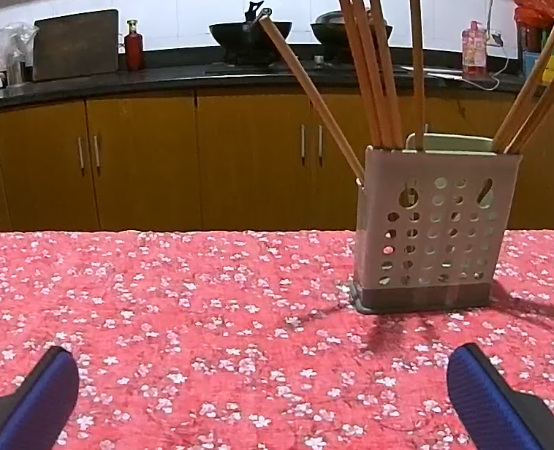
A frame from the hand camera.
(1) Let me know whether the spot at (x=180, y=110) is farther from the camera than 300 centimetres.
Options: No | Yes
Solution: No
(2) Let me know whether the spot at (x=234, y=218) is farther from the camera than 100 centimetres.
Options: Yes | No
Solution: Yes
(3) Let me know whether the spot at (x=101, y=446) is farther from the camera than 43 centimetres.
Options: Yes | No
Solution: No
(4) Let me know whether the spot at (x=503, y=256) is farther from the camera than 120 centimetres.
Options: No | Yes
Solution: No
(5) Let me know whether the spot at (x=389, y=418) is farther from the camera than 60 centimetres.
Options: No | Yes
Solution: No
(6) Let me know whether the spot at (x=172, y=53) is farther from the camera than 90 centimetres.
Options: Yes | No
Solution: Yes
